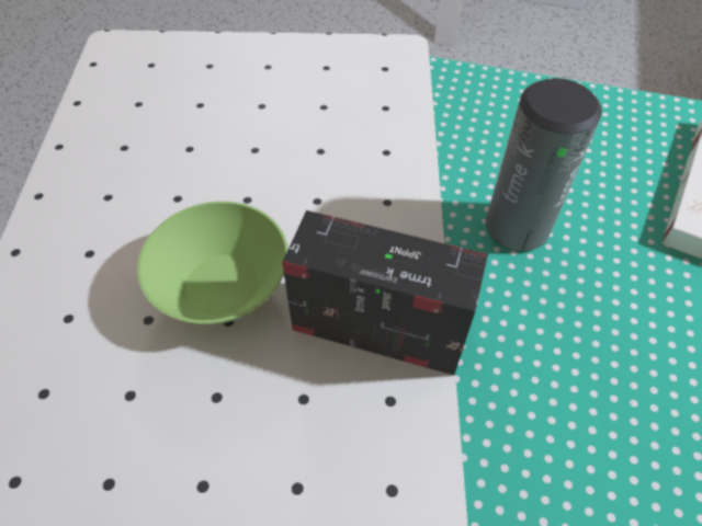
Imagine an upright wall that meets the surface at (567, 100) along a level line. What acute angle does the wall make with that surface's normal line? 0°
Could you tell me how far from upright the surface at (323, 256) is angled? 90°
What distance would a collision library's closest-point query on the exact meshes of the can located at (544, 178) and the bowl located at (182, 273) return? 16 centimeters
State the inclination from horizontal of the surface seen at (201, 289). 0°
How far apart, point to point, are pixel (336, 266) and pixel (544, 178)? 16 centimeters
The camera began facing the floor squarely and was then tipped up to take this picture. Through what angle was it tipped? 35°
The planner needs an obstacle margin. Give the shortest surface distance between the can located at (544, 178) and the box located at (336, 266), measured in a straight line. 8 centimeters
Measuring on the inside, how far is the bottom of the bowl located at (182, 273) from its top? 3 centimeters
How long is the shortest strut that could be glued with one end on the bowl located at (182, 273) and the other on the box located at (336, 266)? 1 centimeter
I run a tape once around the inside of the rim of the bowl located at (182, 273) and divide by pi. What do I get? 10 centimeters
